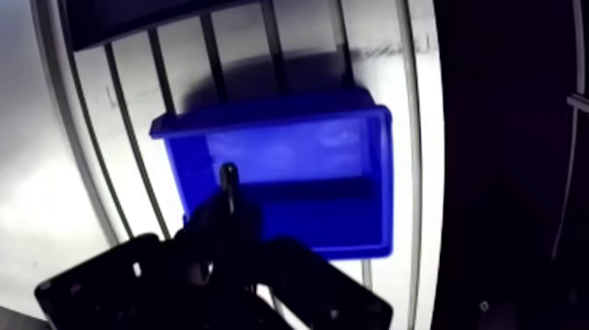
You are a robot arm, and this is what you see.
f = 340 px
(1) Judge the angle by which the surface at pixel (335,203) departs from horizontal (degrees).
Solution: 81 deg
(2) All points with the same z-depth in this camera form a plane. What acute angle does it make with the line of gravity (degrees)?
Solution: 66 deg
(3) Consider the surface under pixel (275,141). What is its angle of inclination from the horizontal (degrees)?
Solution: 2 deg
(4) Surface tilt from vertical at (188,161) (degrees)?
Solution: 27 deg
